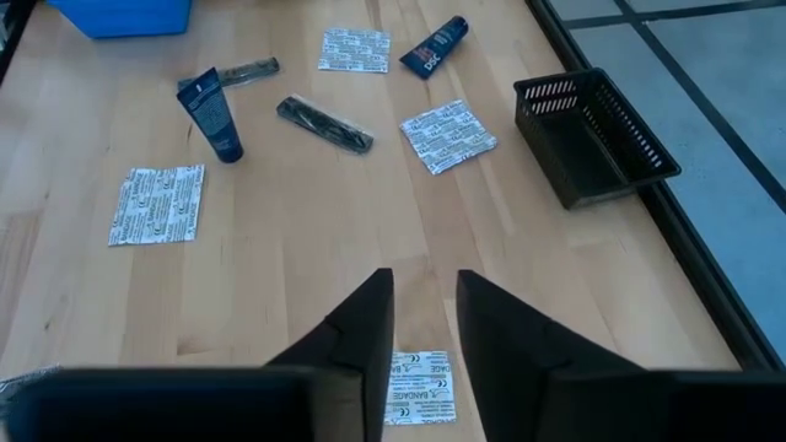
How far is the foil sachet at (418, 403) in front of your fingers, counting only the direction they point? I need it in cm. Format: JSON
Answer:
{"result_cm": 15.5}
